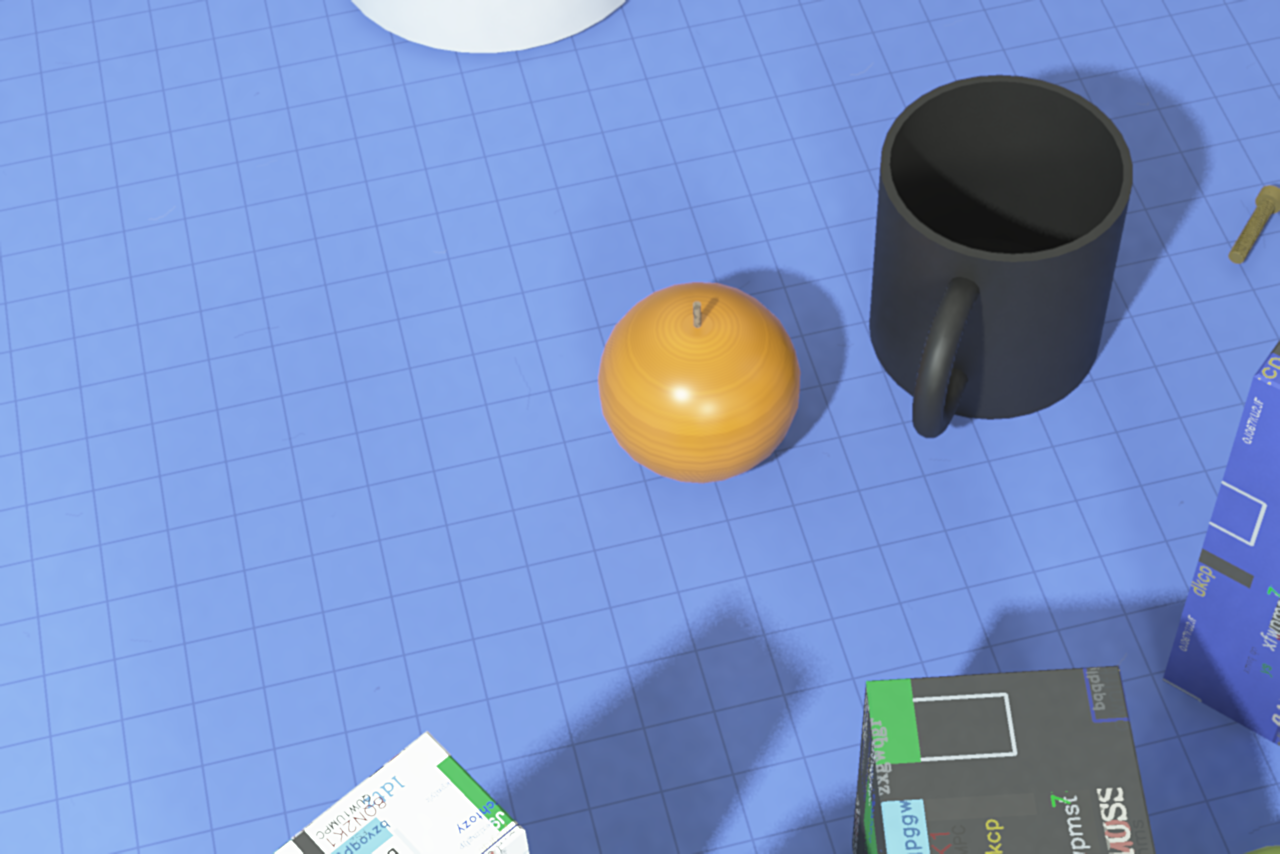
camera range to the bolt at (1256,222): 80 cm
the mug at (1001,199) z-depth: 78 cm
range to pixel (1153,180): 82 cm
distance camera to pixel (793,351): 73 cm
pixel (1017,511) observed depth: 74 cm
